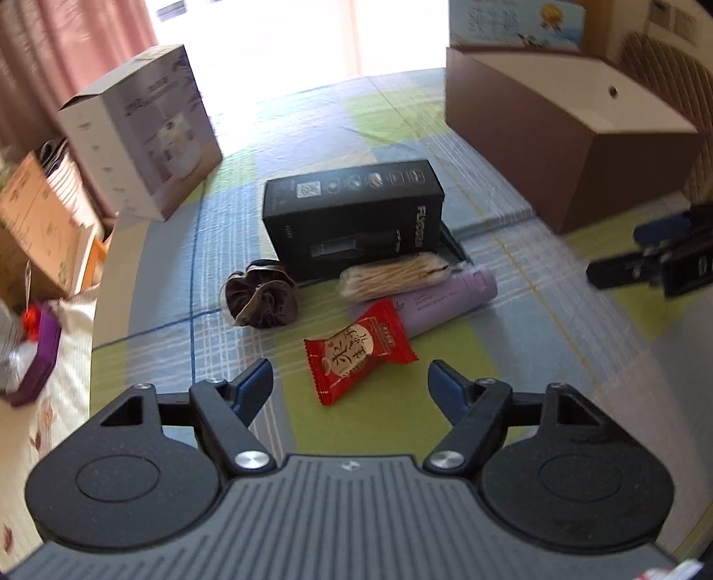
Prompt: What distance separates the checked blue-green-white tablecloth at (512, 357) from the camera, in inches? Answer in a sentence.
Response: The range from the camera to the checked blue-green-white tablecloth at (512, 357) is 8.6 in.

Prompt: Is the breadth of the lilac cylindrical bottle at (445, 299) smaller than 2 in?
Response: yes

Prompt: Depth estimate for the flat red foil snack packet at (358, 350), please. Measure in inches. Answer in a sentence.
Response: From the viewpoint of this photo, the flat red foil snack packet at (358, 350) is 8.2 in away.

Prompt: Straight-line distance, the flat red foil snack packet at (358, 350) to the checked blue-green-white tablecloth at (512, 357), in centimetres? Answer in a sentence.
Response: Going straight from the flat red foil snack packet at (358, 350) to the checked blue-green-white tablecloth at (512, 357) covers 11.5 cm.

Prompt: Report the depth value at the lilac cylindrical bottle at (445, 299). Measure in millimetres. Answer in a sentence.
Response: Measured from the camera, the lilac cylindrical bottle at (445, 299) is 231 mm away.

